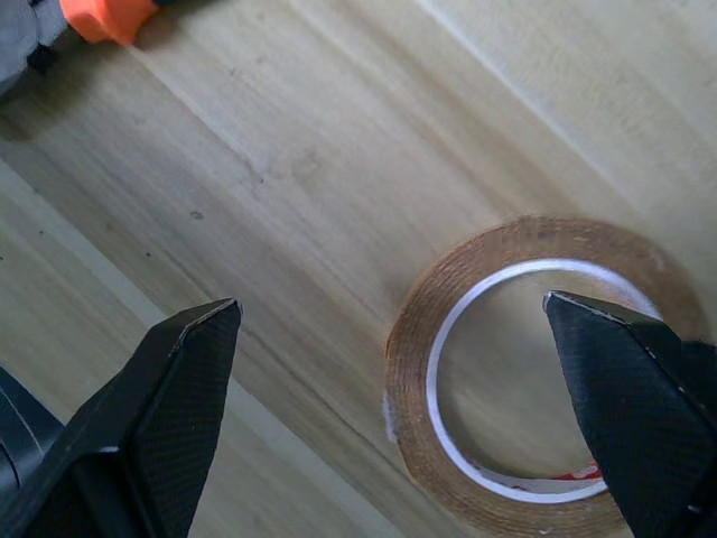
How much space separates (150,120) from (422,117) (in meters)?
0.092

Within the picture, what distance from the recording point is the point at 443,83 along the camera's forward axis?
148 mm

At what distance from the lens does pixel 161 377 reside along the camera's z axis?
0.213 ft

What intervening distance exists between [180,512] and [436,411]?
0.315 feet

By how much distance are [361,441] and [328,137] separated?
10.5 centimetres

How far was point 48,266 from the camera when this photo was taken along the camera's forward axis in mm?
152

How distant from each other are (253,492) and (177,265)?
3.33 inches

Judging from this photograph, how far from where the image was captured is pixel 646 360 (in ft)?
0.222

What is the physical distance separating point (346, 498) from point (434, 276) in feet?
0.275

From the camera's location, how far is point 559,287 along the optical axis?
0.147m

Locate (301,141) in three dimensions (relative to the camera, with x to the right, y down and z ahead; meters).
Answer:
(-0.018, -0.042, 0.149)

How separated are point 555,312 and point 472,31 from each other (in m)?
0.101

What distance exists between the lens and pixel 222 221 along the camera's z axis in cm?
15.0

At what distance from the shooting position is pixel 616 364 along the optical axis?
0.076 meters

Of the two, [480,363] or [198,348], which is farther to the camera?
[480,363]

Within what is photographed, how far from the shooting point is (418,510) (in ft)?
0.502

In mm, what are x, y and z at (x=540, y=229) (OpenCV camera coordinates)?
(62, -13, 147)

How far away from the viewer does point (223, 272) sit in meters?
0.151

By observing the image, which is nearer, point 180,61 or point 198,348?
point 198,348

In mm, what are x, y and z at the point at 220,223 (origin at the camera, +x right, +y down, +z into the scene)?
(-46, -15, 150)
